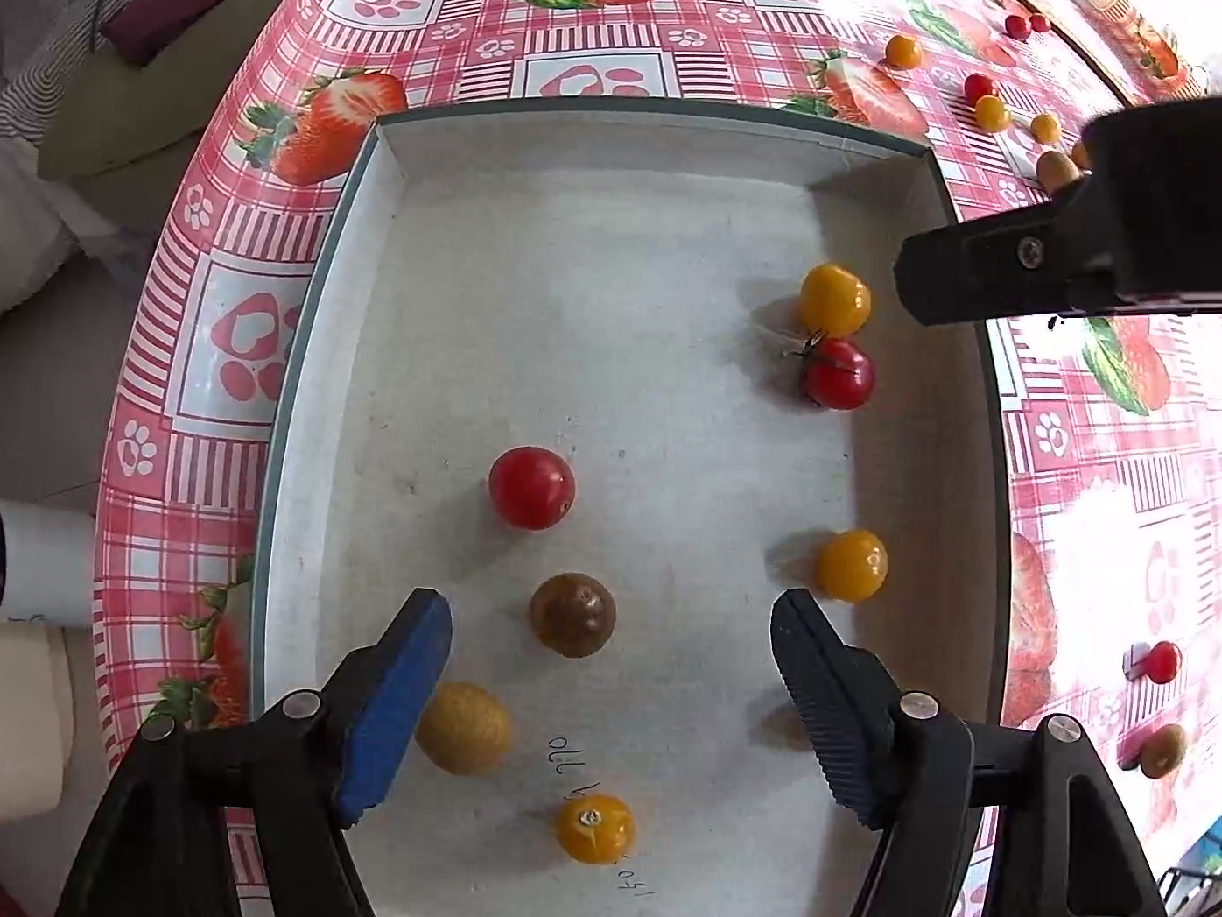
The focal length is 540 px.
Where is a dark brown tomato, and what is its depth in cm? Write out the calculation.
Location: (572, 614)
Edge pixels: (534, 593), (611, 635)
Apparent span = sqrt((611 - 534)^2 + (635 - 593)^2) = 88 px
Physical span: about 2.3 cm
Distance = focal length * physical span / apparent span = 540 * 2.3 / 88 = 14.1 cm
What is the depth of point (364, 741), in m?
0.069
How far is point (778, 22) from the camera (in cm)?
22.1
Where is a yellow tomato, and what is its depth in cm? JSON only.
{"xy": [833, 300], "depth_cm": 15.3}
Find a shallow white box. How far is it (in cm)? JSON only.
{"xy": [606, 145], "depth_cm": 17.8}
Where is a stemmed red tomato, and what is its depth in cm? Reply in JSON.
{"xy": [839, 373], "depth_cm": 14.8}
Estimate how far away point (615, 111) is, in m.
0.163
